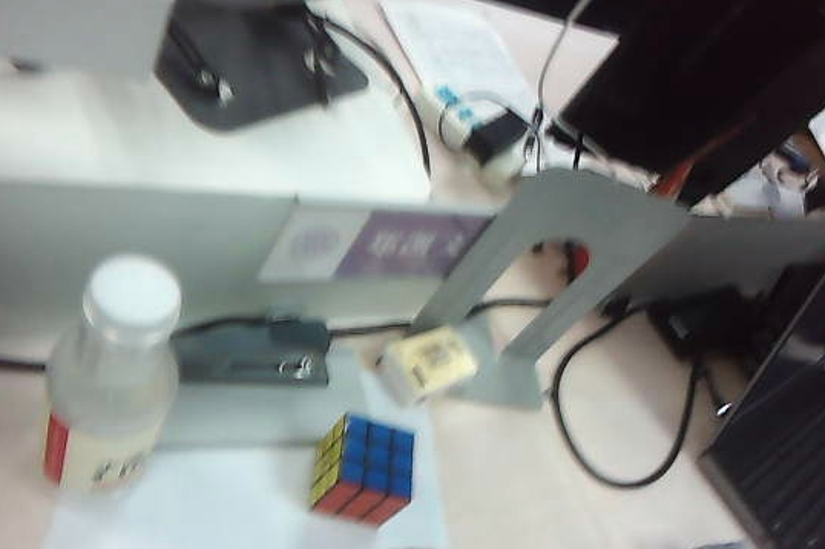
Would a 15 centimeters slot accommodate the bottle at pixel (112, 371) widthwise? yes
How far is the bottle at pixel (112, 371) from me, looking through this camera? approximately 35 centimeters
